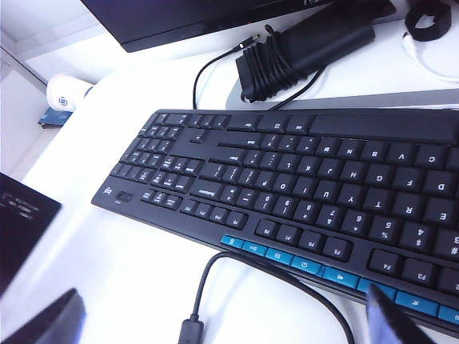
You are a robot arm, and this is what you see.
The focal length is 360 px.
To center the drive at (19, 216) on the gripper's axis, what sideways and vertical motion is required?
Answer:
left: 9.8 inches / down: 7.0 inches
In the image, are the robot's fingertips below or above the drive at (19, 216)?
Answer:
below
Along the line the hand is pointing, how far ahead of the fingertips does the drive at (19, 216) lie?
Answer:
8.8 inches
